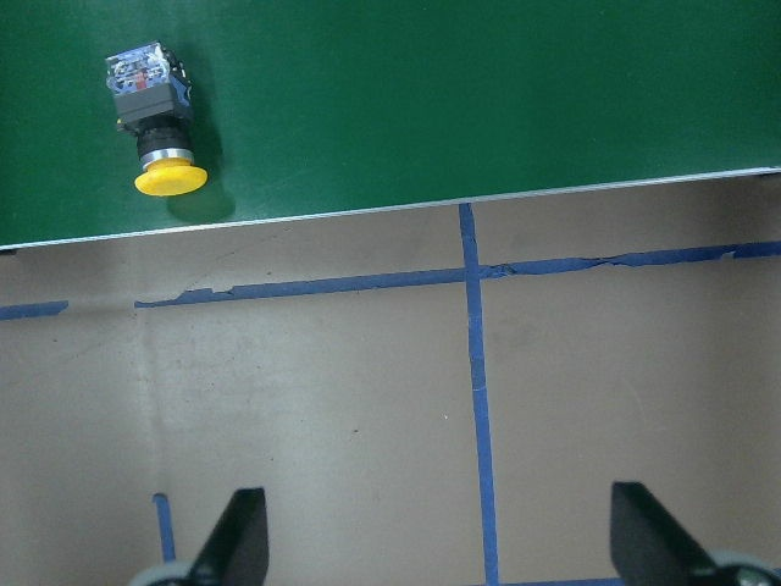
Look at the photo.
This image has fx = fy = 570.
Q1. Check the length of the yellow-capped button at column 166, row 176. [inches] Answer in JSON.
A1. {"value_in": 1.4}

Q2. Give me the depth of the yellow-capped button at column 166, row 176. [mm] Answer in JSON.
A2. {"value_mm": 313}

